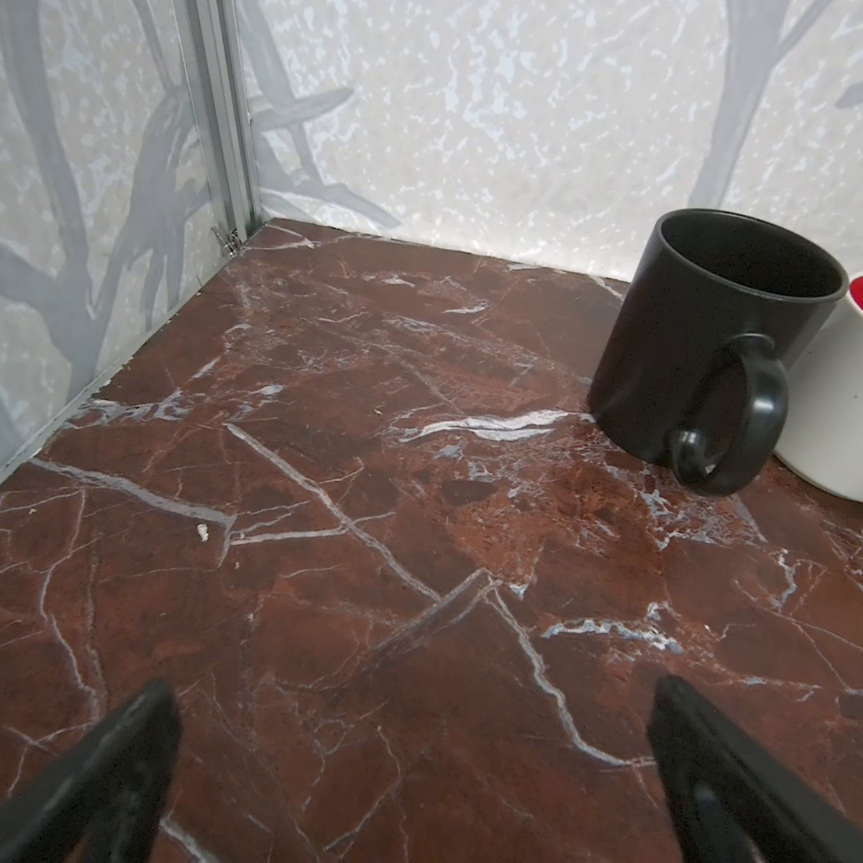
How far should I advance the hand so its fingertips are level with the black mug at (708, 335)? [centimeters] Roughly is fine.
14
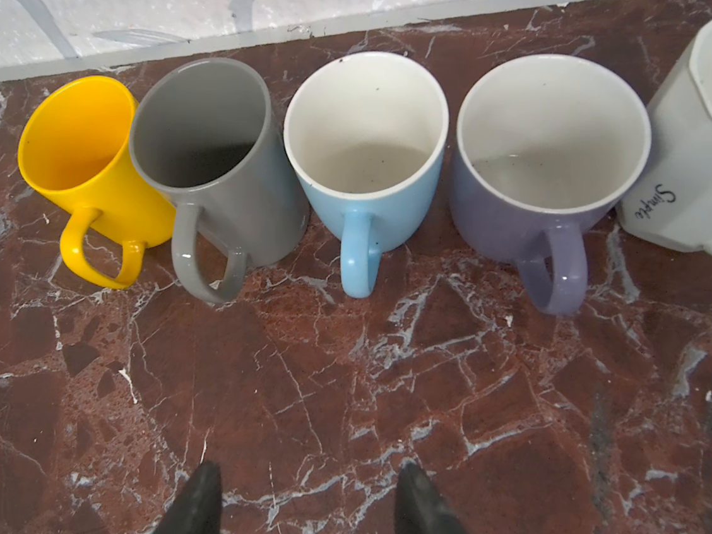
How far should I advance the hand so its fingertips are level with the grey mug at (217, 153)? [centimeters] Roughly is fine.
22
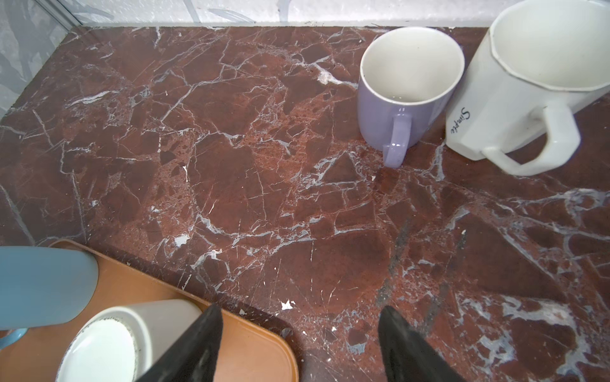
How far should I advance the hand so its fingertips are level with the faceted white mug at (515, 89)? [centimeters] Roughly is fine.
10
